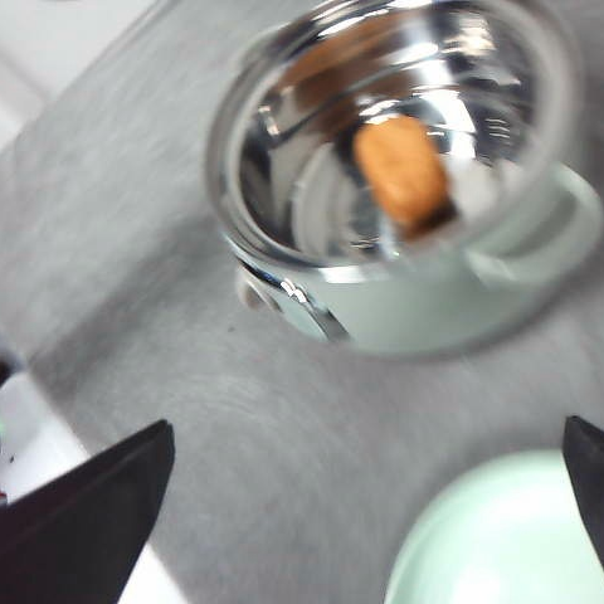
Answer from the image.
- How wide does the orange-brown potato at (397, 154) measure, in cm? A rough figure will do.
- 5 centimetres
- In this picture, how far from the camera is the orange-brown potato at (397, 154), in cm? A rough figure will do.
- 38 centimetres
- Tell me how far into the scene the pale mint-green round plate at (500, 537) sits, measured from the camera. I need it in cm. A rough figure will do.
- 34 centimetres
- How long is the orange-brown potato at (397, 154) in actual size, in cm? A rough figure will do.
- 8 centimetres
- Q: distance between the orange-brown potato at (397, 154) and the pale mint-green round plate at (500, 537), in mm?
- 248 millimetres
